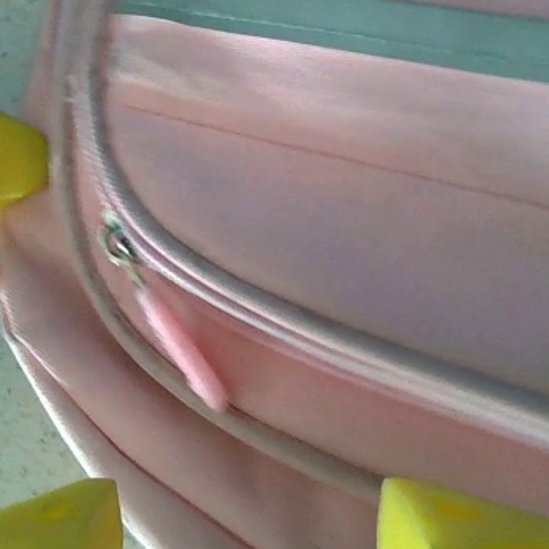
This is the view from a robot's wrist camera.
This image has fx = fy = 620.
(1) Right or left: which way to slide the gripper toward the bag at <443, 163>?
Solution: right
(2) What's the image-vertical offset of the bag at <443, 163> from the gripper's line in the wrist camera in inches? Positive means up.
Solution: 1.6
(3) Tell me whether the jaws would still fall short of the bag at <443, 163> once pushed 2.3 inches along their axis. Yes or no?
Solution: no
